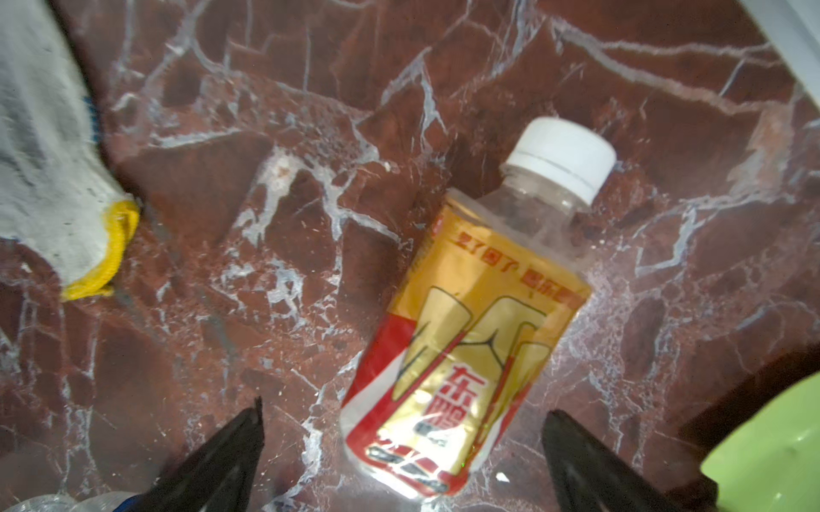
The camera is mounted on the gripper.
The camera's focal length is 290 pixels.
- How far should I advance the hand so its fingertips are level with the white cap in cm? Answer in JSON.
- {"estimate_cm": 3}
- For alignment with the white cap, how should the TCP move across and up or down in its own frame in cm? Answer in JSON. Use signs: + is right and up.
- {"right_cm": 5, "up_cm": 7}
